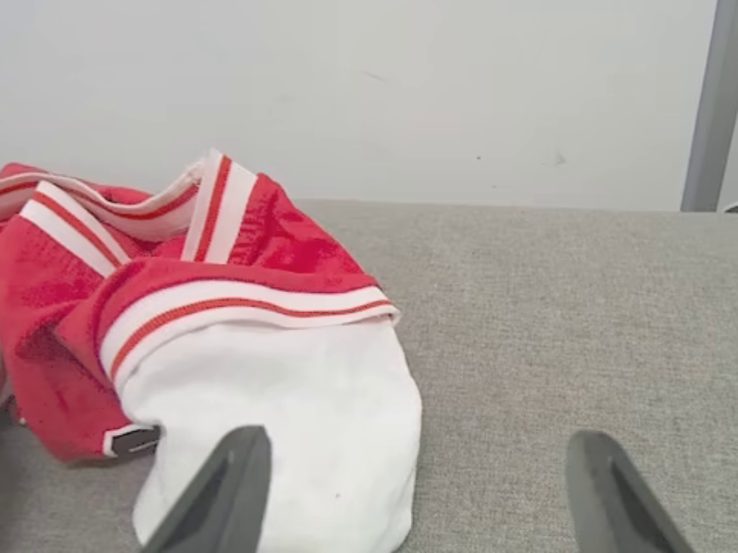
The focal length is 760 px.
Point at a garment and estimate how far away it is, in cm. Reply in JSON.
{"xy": [190, 315], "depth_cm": 21.2}
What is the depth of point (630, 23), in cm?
55.3
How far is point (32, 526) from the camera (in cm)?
22.4
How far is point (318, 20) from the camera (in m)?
0.578
